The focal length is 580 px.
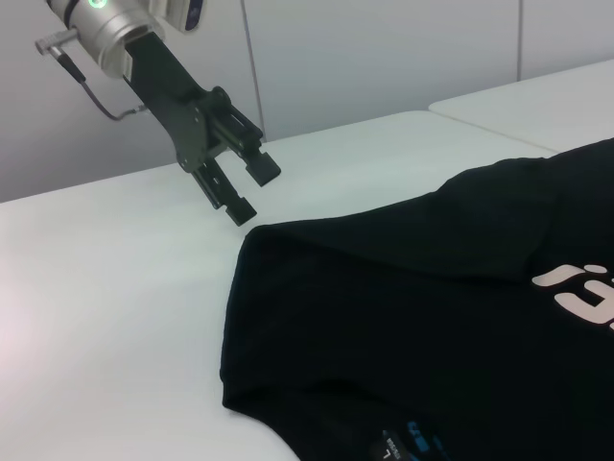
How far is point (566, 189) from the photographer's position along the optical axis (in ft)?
1.625

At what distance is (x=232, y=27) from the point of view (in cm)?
76.6

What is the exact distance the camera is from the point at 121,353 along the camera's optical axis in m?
0.365

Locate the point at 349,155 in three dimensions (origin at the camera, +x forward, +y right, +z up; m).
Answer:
(0.661, 0.042, 0.088)

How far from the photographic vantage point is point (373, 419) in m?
0.280

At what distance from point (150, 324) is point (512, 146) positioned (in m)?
0.421

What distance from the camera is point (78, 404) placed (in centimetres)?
32.7

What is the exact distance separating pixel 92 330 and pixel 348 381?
0.619 feet

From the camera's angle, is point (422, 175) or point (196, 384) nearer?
point (196, 384)

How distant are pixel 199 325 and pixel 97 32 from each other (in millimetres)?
224

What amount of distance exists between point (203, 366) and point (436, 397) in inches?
5.37

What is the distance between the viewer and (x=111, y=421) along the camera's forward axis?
31.1 centimetres

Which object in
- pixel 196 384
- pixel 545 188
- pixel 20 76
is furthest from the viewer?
pixel 20 76

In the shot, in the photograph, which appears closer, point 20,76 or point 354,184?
point 354,184

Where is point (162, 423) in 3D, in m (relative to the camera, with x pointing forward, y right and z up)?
(0.305, -0.078, -0.100)

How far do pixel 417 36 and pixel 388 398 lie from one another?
25.88 inches

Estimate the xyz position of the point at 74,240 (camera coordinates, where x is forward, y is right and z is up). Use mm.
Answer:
(535, -218, -8)

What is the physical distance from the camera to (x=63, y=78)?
2.421 ft

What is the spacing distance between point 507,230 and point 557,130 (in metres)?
0.265

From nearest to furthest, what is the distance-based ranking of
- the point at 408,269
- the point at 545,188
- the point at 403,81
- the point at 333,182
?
1. the point at 408,269
2. the point at 545,188
3. the point at 333,182
4. the point at 403,81

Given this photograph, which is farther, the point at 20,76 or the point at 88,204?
the point at 20,76

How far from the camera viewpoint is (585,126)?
64.7 cm

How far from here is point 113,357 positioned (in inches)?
14.30
